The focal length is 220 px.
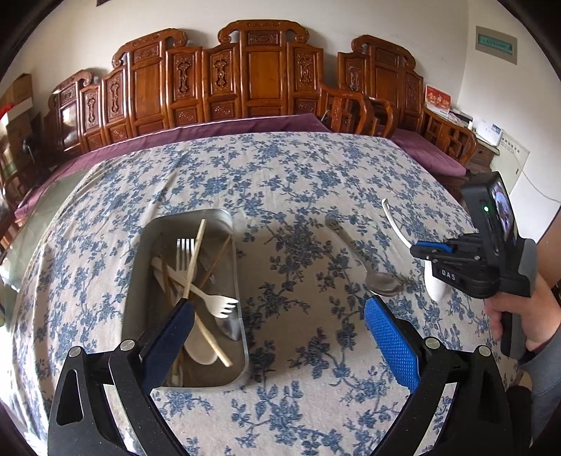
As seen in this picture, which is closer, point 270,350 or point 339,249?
point 270,350

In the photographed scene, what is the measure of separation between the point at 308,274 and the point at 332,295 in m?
0.04

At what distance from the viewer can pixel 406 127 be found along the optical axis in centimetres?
120.7

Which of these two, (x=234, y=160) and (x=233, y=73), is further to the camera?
(x=233, y=73)

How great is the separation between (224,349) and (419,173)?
62.0 cm

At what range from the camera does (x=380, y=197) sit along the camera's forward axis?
15.67 inches

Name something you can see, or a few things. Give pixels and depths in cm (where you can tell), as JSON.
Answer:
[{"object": "white fork", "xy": [210, 298], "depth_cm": 22.0}, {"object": "grey metal tray", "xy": [231, 377]}, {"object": "blue floral cloth", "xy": [298, 175], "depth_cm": 43.2}]

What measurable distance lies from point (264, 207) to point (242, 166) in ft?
0.51

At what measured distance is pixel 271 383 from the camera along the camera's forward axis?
0.588 ft

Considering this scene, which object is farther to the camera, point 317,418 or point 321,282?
point 321,282

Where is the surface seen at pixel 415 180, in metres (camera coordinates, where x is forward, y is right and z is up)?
(0.468, 0.352, 0.152)

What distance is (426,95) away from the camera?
1.08 meters

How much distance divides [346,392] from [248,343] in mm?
117

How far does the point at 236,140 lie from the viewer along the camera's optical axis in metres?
0.56

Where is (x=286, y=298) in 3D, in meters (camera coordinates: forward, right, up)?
(0.248, 0.007, -0.070)

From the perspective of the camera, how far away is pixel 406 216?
1.186 ft

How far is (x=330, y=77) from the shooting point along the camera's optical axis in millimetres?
1043

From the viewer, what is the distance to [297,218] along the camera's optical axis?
0.34m
